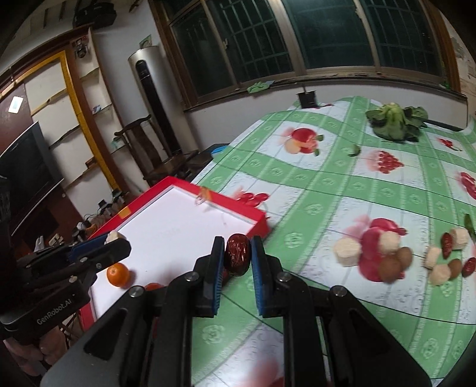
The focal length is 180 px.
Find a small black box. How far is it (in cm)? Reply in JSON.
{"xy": [308, 99], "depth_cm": 47.0}
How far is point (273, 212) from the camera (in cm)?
25.0
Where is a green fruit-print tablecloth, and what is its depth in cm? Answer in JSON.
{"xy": [327, 185], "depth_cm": 25.9}
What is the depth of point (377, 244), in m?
0.148
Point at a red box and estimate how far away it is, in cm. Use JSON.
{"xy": [238, 205], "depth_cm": 24.1}
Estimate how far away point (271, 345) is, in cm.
11.3
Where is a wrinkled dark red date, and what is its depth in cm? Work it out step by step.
Position in the image: (236, 255)
Edges: (236, 276), (239, 233)
Apparent size = √((239 − 236)² + (276 − 233)²) = 43 px
Real size ≈ 2.7 cm
Depth = focal length × real size ÷ apparent size = 180 × 2.7 ÷ 43 = 11.3 cm
